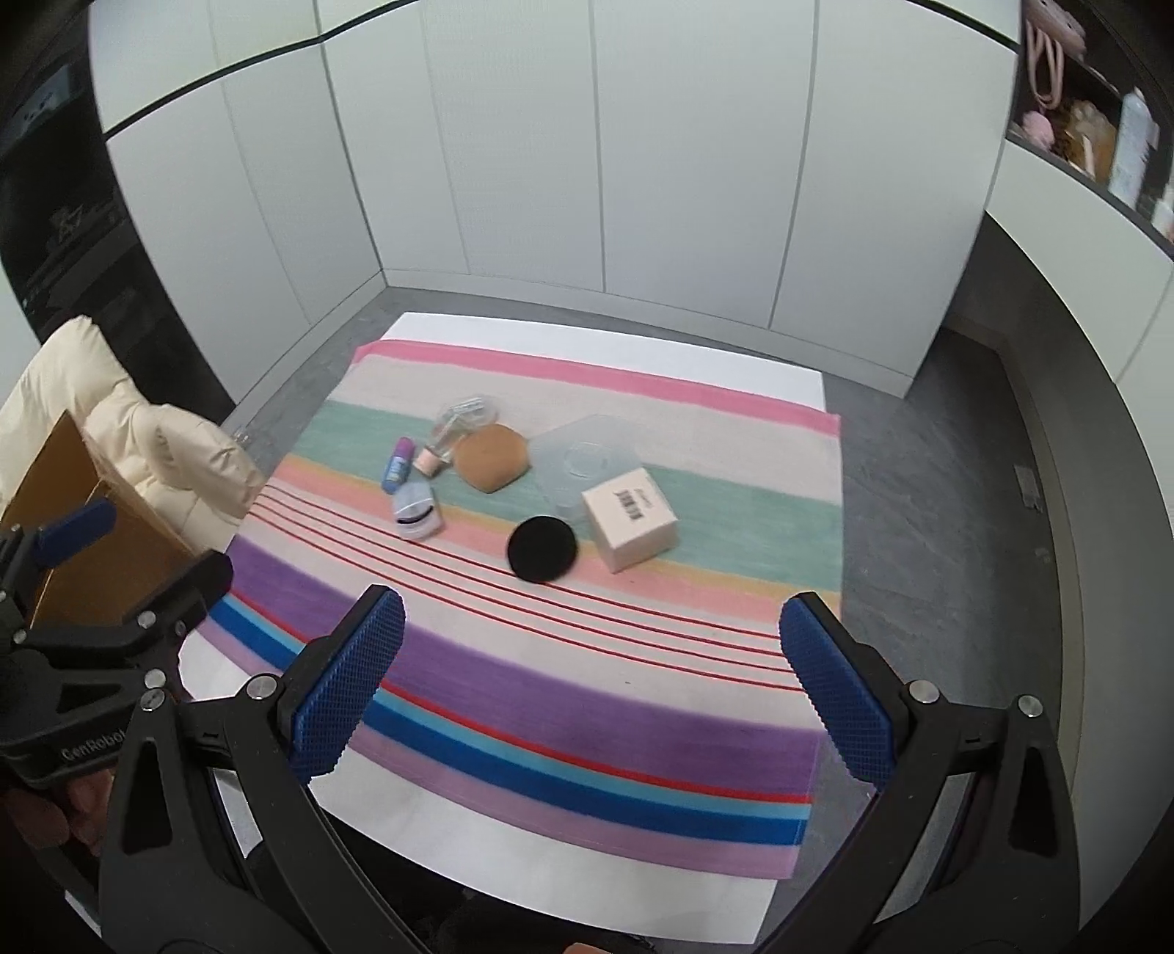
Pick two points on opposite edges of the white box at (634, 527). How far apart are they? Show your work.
Physical size: about 6.2 cm
Edges: (612, 478), (647, 557)
Apparent size = sqrt((647 - 612)^2 + (557 - 478)^2) = 86 px
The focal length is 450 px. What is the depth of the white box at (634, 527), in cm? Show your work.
Depth = focal length * physical size / apparent size = 450 * 6.2 / 86 = 32.4 cm
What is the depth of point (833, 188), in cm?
73.2
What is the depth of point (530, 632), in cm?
30.2
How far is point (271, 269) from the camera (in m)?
1.02
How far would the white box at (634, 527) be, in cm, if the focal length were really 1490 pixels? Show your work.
Depth = focal length * physical size / apparent size = 1490 * 6.2 / 86 = 107.4 cm
